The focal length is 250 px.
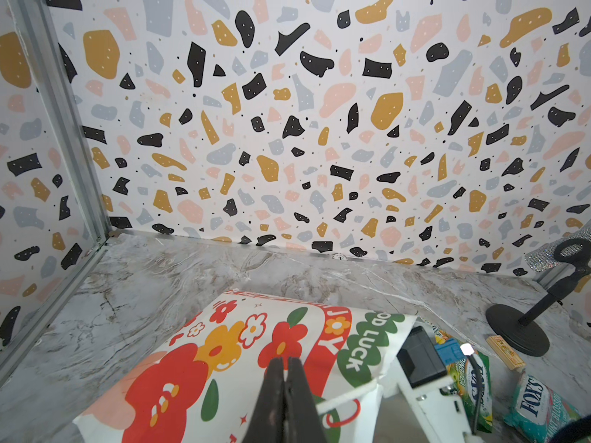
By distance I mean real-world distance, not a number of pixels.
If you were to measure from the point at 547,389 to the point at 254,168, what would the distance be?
0.643 m

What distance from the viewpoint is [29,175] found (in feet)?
1.297

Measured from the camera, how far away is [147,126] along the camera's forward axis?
46.9cm

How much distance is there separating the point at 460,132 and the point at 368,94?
0.212 metres

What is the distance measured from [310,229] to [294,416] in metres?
0.562

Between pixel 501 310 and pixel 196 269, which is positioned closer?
pixel 196 269

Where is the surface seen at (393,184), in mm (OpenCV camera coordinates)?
(223, -76, 574)

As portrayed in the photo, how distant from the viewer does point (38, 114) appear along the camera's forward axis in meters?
0.402

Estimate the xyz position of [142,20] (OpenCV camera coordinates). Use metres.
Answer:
(-0.235, -0.289, 0.390)

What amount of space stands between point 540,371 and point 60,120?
3.217 feet

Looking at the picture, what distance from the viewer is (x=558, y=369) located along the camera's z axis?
0.489 metres

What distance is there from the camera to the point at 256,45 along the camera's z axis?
0.420 m

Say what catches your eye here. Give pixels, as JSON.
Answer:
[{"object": "white flowered paper bag", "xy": [207, 364]}]

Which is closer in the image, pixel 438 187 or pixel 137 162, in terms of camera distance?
pixel 137 162

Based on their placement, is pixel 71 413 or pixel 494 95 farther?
pixel 494 95

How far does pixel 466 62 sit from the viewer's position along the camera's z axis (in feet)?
1.506

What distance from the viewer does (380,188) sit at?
0.578 metres

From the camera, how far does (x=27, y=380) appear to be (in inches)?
12.19
